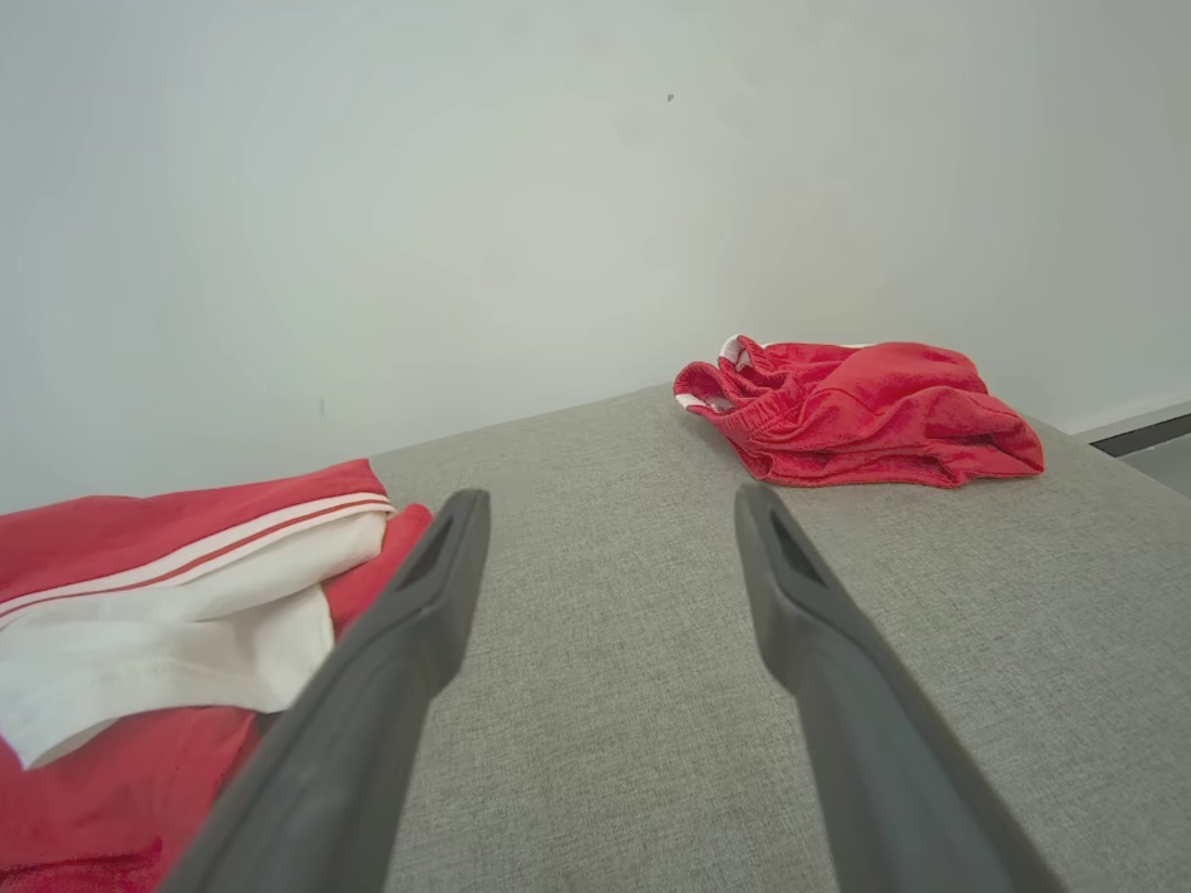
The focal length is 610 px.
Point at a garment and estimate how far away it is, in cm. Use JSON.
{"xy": [837, 414], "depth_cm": 31.0}
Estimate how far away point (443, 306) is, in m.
0.575
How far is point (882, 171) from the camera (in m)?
0.609
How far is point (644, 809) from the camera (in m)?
0.194
